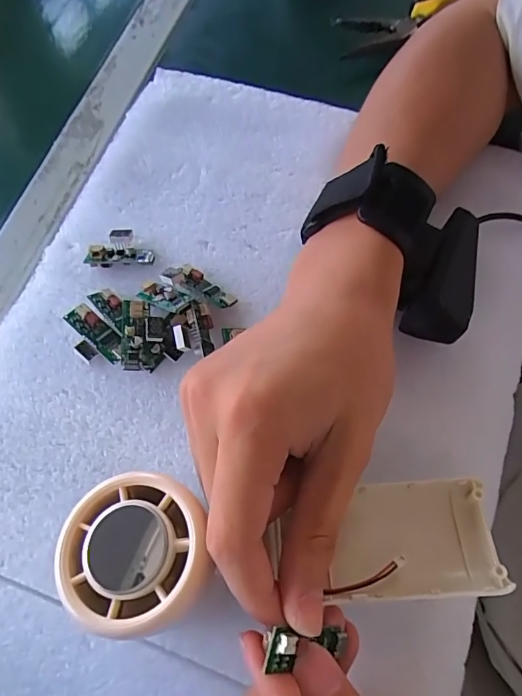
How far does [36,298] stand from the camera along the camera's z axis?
0.876 feet

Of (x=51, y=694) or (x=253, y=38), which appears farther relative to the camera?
(x=253, y=38)

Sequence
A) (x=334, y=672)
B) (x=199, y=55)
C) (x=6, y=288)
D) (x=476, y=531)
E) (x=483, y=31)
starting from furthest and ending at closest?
(x=199, y=55)
(x=6, y=288)
(x=483, y=31)
(x=476, y=531)
(x=334, y=672)

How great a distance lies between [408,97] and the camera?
23.9 centimetres

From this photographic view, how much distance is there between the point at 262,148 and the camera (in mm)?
304

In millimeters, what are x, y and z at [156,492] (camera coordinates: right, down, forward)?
(-39, 55, 175)

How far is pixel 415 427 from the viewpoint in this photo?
233 millimetres

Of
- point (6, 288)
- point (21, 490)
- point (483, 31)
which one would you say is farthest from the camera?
point (6, 288)

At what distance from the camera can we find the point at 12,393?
0.246 m

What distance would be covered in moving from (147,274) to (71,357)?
2.47 inches

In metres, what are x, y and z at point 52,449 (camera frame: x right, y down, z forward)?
(-0.106, 0.052, 0.235)

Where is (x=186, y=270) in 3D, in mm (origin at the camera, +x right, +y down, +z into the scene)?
(-42, -43, 259)

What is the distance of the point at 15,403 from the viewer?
0.801ft

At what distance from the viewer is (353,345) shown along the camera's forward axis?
0.170 metres

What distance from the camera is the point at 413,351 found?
9.41 inches

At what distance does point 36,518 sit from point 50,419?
49mm

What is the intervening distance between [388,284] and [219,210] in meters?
0.132

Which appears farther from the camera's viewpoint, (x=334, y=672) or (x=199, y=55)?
(x=199, y=55)

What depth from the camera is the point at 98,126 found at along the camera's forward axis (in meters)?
0.353

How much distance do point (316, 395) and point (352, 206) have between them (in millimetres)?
97

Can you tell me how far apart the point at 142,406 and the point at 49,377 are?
5.4 centimetres

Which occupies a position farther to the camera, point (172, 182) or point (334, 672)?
point (172, 182)

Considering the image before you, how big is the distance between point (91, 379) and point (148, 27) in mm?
321
